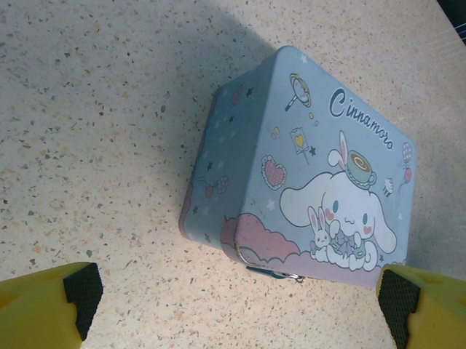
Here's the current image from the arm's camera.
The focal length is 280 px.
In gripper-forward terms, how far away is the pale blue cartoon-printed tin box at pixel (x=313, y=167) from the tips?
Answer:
Around 3.5 inches.
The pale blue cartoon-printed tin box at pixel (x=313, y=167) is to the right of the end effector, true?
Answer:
Yes.
